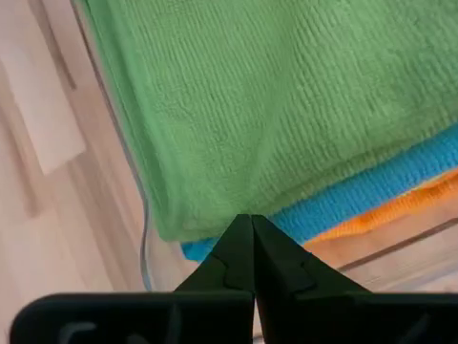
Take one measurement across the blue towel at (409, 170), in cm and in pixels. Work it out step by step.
True span ≈ 1.3 cm
Endpoints: (401, 153), (416, 184)
Apparent span = √((416 - 401)² + (184 - 153)²) = 34 px
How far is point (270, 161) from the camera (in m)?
0.121
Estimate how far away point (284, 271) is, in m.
0.067
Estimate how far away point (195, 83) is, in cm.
13.8
